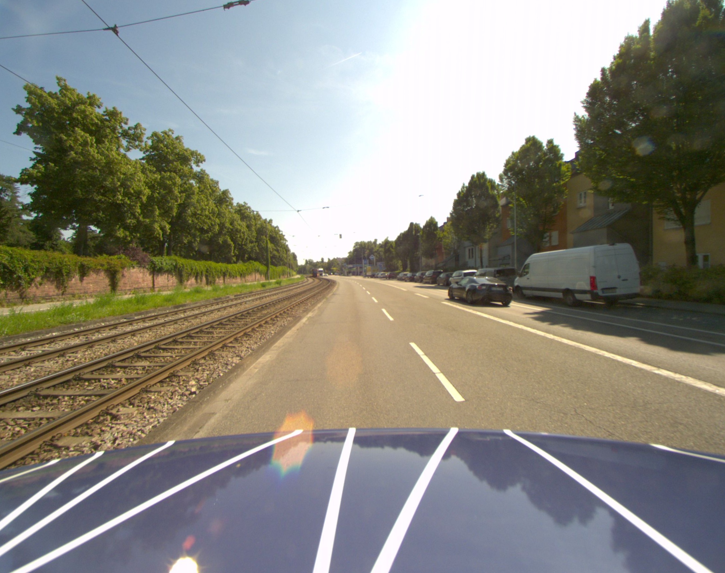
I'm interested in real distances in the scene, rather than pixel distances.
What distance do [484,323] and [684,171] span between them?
37.0 feet

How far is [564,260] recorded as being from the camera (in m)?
14.3

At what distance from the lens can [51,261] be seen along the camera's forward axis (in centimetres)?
1458

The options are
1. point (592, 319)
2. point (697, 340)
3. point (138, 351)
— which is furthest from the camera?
point (592, 319)

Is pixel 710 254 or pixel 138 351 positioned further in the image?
pixel 710 254

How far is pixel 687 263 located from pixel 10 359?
27369mm

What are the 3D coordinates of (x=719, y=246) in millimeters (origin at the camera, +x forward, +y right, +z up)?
(15417, 17520, 1978)

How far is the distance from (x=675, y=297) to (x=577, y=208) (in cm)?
1341

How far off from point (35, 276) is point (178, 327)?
10776 mm

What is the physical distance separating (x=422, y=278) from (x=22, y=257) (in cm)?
3850

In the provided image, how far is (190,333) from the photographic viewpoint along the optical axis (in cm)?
810

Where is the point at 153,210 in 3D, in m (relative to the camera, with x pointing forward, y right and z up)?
(24.63, -17.67, 6.37)

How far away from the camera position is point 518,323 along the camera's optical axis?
9196mm

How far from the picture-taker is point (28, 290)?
13759mm

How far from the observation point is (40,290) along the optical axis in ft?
47.0

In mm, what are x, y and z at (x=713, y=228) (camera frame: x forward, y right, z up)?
(15585, 17493, 2923)

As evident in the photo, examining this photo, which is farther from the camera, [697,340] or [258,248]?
[258,248]

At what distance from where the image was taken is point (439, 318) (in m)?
10.5

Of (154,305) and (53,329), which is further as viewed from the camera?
(154,305)

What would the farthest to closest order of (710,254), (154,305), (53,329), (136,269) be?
1. (136,269)
2. (710,254)
3. (154,305)
4. (53,329)

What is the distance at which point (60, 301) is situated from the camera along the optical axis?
1532 cm

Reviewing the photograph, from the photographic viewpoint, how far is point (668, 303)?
44.4 feet

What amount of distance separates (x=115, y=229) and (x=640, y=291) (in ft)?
97.8
